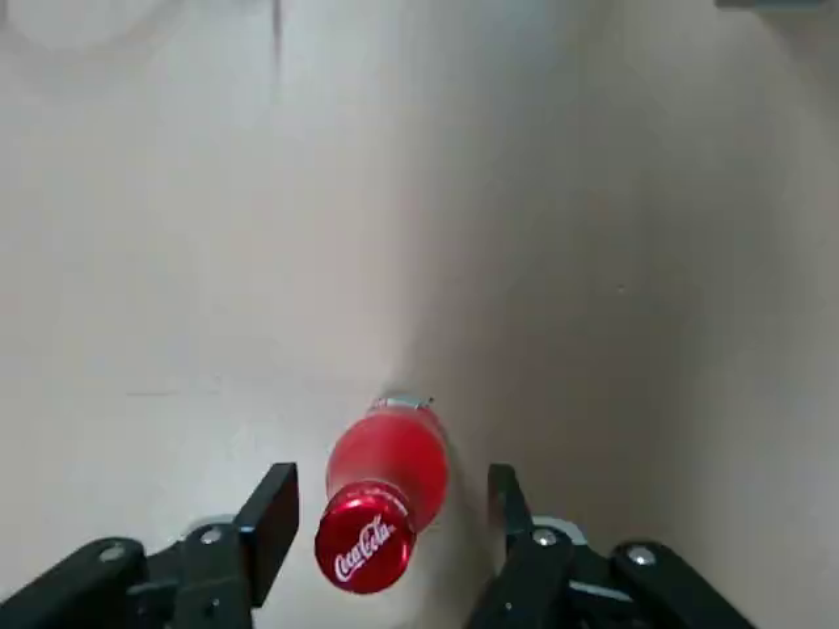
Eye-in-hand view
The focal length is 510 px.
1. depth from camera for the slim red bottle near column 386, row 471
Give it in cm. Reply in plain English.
The distance from the camera to the slim red bottle near column 386, row 471 is 15.7 cm.
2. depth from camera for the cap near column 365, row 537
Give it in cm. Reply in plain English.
The distance from the camera to the cap near column 365, row 537 is 13.8 cm.
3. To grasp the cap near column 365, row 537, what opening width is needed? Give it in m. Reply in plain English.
The cap near column 365, row 537 is approximately 0.027 m in width.
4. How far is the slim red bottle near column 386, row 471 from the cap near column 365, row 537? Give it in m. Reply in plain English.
The distance of the slim red bottle near column 386, row 471 from the cap near column 365, row 537 is about 0.023 m.
